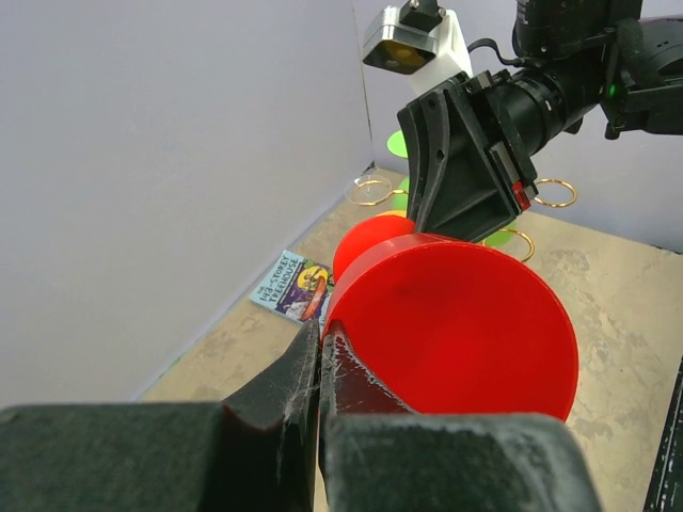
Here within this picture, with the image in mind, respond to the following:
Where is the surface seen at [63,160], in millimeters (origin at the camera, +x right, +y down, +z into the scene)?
(-361, -126, 523)

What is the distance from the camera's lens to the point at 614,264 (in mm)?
757

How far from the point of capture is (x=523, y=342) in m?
0.135

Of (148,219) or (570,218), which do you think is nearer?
(148,219)

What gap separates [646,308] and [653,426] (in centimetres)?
20.7

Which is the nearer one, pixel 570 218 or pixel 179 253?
pixel 179 253

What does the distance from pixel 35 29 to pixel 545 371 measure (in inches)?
23.85

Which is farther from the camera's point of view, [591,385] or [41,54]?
[591,385]

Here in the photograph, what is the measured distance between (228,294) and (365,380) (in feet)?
2.563

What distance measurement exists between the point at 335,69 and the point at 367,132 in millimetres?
203

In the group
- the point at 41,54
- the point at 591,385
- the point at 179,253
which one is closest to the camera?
the point at 41,54

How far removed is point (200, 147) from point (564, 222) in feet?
2.344

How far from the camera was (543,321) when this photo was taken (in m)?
0.129

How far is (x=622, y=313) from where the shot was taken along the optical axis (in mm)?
685

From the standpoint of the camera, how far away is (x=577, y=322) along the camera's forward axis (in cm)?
68.7

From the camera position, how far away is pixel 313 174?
932 mm

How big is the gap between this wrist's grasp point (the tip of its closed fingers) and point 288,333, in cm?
63.2

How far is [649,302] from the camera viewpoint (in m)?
0.692

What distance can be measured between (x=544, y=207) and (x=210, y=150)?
686 millimetres

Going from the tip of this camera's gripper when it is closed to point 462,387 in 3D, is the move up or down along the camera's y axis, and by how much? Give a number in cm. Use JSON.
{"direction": "down", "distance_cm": 2.0}

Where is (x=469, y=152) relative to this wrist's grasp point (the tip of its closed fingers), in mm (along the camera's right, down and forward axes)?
(89, -96, 126)

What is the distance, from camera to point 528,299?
12.9cm

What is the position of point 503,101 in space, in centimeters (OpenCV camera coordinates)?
(10.6, -10.7, 28.0)

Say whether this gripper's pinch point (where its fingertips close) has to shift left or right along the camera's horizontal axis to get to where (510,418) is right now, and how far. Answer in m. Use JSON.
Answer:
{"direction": "right", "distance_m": 0.021}

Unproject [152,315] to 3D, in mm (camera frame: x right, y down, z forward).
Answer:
(-331, 94, 703)

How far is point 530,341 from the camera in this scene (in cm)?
13.4

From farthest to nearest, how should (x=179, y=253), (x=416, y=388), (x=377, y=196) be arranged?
(x=377, y=196) > (x=179, y=253) > (x=416, y=388)
